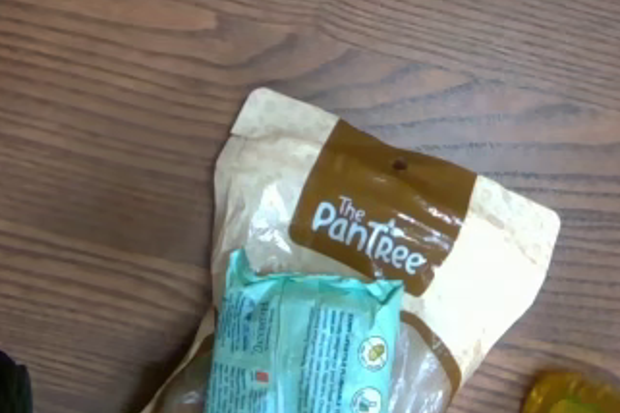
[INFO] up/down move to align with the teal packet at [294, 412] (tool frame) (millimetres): down 120
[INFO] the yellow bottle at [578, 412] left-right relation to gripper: right
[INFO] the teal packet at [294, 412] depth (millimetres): 243
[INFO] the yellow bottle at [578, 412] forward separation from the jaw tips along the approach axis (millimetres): 123
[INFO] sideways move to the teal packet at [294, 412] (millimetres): left 9
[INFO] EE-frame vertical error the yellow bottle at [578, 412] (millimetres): down 141
